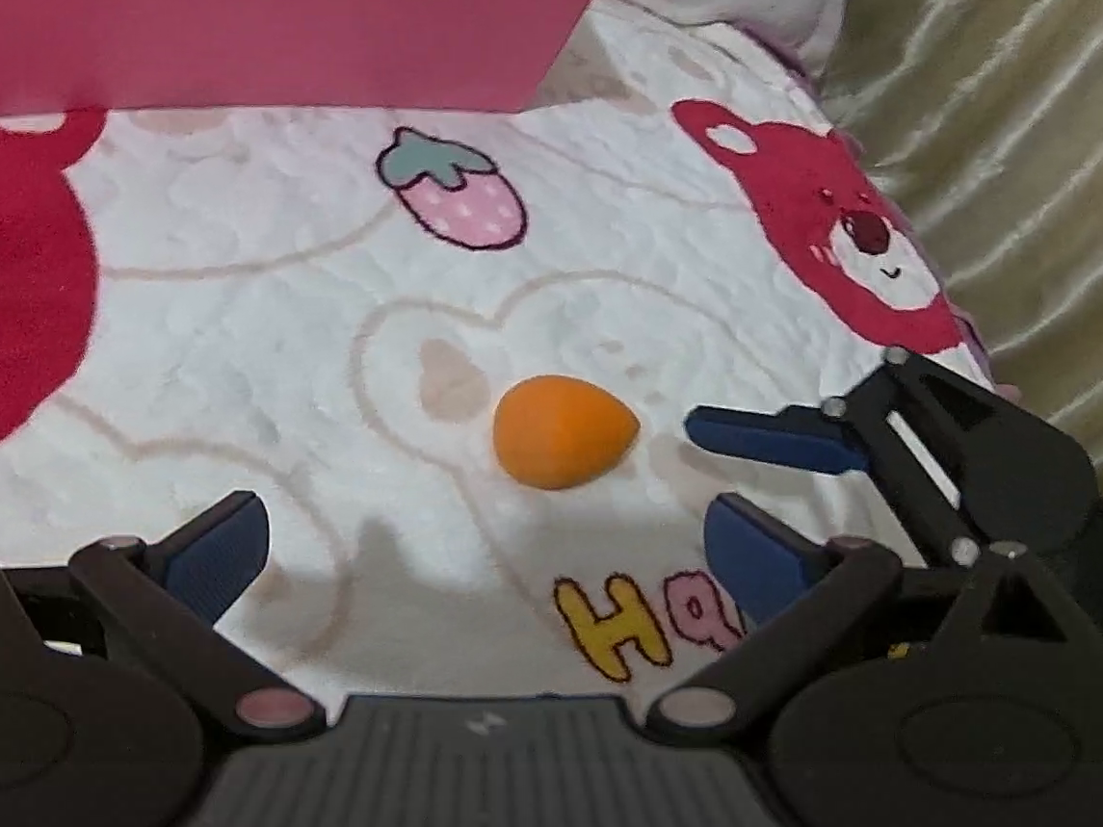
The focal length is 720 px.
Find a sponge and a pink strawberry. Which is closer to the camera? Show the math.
Sponge: at (564, 429), depth ~ 23.8 cm
Pink strawberry: at (460, 201), depth ~ 32.2 cm
Compare the depths: 23.8 < 32.2
Answer: sponge
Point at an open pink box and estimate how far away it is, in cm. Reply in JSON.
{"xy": [273, 18], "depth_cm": 27.1}
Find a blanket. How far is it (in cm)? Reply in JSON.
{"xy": [244, 355], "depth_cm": 24.1}
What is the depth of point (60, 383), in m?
0.21
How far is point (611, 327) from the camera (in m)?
0.31
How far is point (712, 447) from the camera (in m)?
0.21
